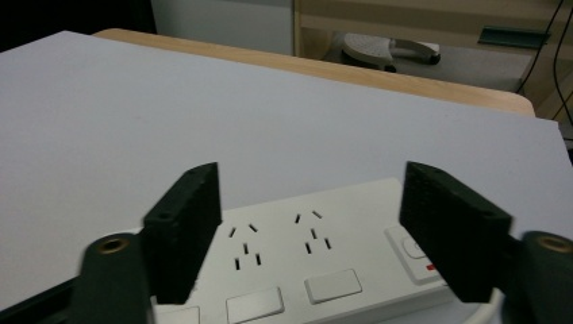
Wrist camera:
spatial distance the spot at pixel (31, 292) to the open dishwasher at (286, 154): not in frame
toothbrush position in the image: no toothbrush visible
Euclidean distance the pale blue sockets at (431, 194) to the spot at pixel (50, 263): not in frame
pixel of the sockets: (307, 226)
